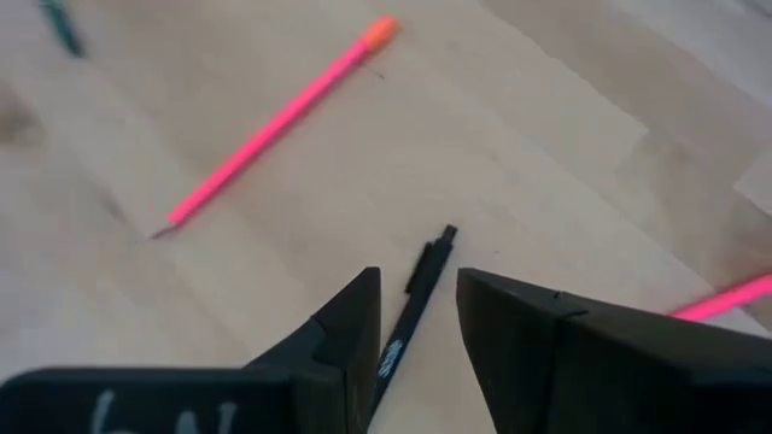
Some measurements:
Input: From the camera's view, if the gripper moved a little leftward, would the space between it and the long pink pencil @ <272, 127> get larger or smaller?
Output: smaller
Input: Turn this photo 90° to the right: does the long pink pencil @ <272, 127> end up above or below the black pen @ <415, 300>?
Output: above
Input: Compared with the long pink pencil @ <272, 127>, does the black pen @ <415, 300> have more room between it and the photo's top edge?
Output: yes
